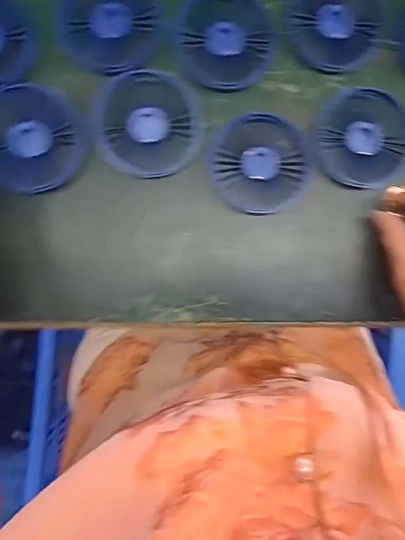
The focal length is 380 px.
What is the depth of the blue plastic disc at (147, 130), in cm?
32.8
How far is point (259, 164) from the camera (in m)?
0.33
